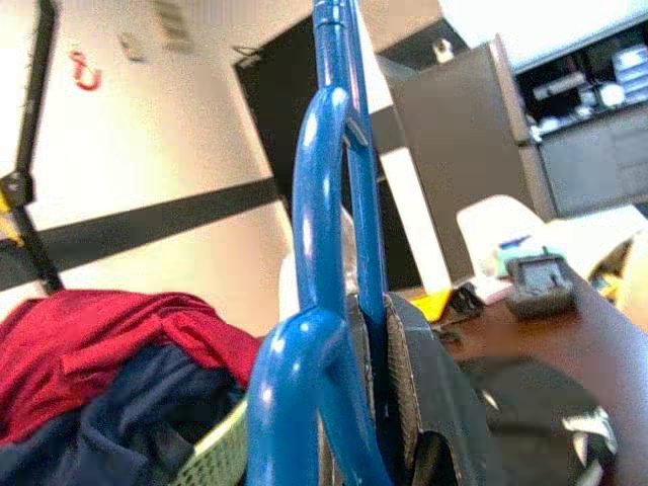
Along the viewing direction, how far away is pixel [461, 432]? Give it in centimetres. Number only.
Answer:
6.1
Measure how much further back pixel [216, 342] is relative to pixel [180, 470]. Give it in centimetres. Number only.
Answer:
7.1
the depth at pixel [252, 412]? Give it in centimetres. Number only.
Answer:
4.7
Distance of pixel [65, 333] relative to pixel [216, 342]? Give it in centimetres. Number only.
Answer:
14.7
What distance separates pixel [65, 333] from the camera? Give it in centimetres. Number only.
Answer:
40.6
Depth to pixel [404, 437], please. Give it in centimetres. Number only.
Answer:
6.8
Estimate how far from the lens pixel [491, 237] is. Give it in centimetres. Number only.
Answer:
143.3
